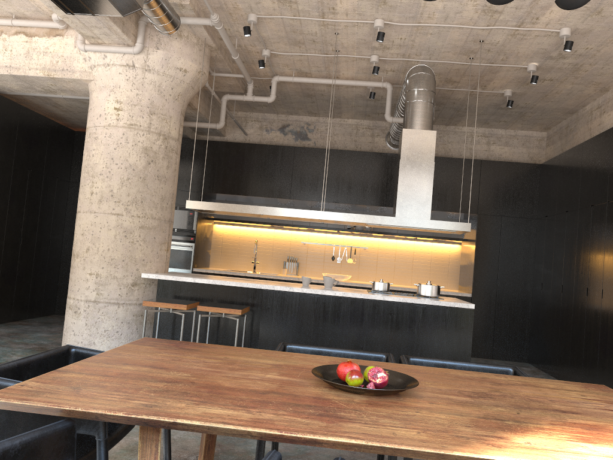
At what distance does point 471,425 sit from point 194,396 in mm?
933

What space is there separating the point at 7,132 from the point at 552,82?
23.5ft

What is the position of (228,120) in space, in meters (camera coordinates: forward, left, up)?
(9.61, 1.41, 1.98)

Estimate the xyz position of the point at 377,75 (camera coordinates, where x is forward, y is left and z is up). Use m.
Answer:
(7.15, -0.96, 2.08)

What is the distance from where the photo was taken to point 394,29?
571 centimetres

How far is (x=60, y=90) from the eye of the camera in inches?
253

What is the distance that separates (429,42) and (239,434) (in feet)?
17.7

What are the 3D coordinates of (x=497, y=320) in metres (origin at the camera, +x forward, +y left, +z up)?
(8.02, -2.88, -1.37)

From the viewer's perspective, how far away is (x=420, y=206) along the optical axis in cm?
578

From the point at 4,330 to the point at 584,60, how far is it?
306 inches

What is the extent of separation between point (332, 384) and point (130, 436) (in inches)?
79.9

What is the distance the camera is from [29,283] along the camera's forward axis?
7.84 meters

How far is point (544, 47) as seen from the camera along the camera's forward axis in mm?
5826

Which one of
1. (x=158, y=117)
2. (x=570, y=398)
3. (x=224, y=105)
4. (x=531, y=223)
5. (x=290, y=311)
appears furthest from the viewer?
(x=531, y=223)

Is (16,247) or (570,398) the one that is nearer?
(570,398)

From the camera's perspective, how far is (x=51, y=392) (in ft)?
5.63

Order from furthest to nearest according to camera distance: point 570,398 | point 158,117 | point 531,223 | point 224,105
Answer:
point 531,223, point 224,105, point 158,117, point 570,398

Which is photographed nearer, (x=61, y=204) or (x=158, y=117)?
(x=158, y=117)

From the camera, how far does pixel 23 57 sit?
595 centimetres

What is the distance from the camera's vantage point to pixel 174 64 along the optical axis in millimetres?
5843

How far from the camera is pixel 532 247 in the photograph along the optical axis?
8.05 metres

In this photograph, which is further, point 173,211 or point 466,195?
point 466,195

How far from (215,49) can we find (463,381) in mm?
5180
